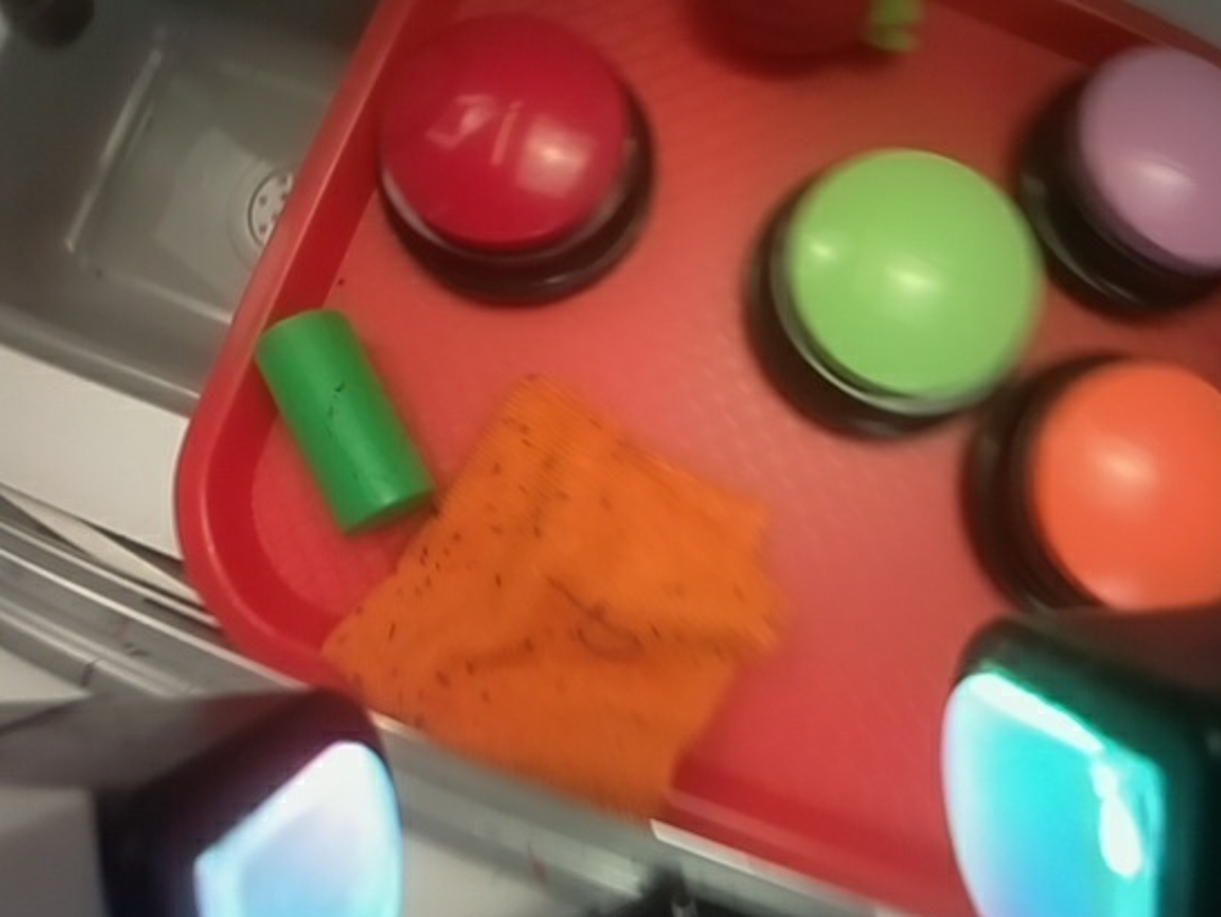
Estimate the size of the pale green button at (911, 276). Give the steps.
Physical size: about 7.4 cm
Opposite edges: (788, 235), (1036, 318)
Size in pixels = sqrt((1036 - 788)^2 + (318 - 235)^2) = 262 px
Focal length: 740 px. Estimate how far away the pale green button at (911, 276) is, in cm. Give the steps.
Depth = focal length * physical size / size in pixels = 740 * 7.4 / 262 = 20.9 cm
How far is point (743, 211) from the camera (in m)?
0.237
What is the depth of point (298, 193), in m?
0.218
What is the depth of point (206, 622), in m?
0.220
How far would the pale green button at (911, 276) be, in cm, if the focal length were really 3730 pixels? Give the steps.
Depth = focal length * physical size / size in pixels = 3730 * 7.4 / 262 = 105.4 cm
